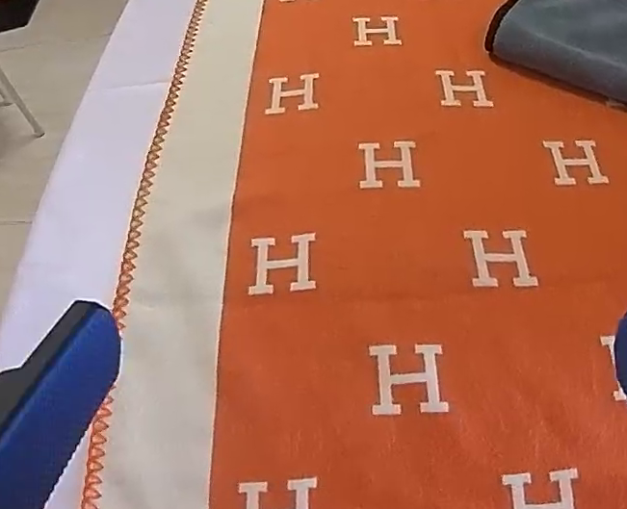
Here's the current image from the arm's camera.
(1) Is the long table near column 95, row 163 more in the foreground than pixel column 316, row 405? If it isn't there, say "N/A".
Solution: no
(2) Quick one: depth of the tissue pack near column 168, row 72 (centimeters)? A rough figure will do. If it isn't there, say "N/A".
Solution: N/A
(3) How far from pixel column 620, row 217 is the orange runner near column 442, row 220 (centimeters)? A rough figure will do. If it isn't there, say "N/A".
Solution: 14 centimeters or so.
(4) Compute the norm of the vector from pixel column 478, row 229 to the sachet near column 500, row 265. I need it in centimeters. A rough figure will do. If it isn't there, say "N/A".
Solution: N/A
